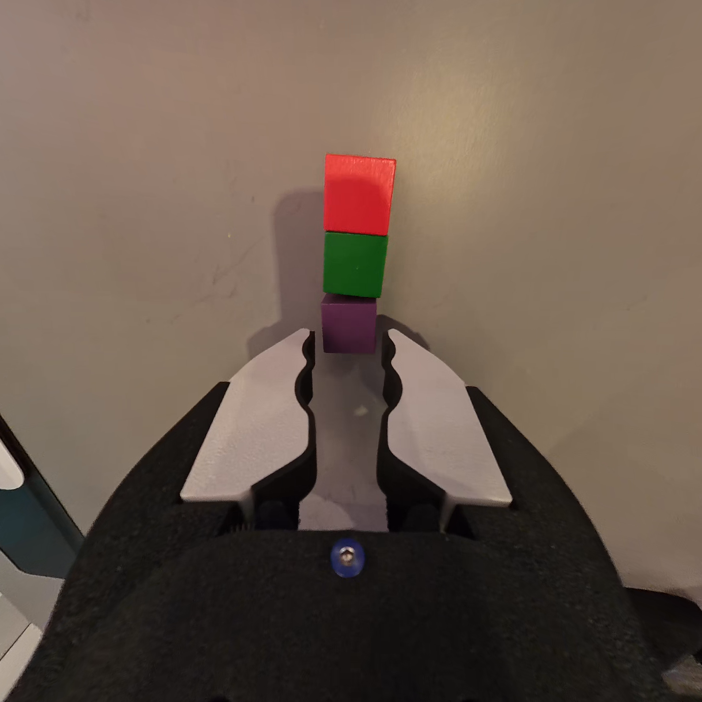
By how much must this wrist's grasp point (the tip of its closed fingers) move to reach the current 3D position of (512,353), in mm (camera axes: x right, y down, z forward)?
(88, 9, 14)

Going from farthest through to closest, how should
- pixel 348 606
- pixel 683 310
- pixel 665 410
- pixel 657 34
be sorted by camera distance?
1. pixel 665 410
2. pixel 683 310
3. pixel 657 34
4. pixel 348 606

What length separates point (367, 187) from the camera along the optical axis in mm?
107

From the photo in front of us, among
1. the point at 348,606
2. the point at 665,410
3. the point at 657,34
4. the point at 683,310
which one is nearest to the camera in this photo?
the point at 348,606

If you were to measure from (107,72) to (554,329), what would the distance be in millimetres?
228

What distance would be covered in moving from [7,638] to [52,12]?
369.3 cm

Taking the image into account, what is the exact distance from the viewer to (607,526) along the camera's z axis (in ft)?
0.700

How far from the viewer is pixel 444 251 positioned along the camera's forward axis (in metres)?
0.138

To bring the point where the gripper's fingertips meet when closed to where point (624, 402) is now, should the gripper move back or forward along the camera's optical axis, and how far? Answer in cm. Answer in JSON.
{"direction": "forward", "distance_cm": 2.1}

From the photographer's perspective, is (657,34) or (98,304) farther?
(98,304)

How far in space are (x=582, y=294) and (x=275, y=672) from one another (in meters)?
0.173

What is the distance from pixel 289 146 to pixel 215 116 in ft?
0.104

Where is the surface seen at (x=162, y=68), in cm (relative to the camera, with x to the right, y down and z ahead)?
(-7.5, -11.2, 11.6)

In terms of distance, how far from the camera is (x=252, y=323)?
16.5 cm

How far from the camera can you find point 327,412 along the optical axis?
189 millimetres

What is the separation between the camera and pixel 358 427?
0.193 metres

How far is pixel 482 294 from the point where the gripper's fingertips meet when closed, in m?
0.069

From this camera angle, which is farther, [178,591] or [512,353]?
[512,353]

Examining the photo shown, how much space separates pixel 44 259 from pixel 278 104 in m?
0.150

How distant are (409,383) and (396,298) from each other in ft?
0.221

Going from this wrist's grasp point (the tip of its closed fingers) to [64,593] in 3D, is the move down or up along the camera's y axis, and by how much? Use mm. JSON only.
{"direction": "down", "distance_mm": 47}

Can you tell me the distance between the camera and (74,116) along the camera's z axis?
12.7cm

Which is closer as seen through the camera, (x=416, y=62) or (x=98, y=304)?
(x=416, y=62)

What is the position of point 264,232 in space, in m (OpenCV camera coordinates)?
(-0.042, -0.057, 0.142)

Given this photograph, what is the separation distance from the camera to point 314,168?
0.128 metres

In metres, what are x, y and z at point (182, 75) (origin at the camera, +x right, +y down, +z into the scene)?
(-0.067, -0.109, 0.117)

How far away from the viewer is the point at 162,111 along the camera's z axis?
123mm
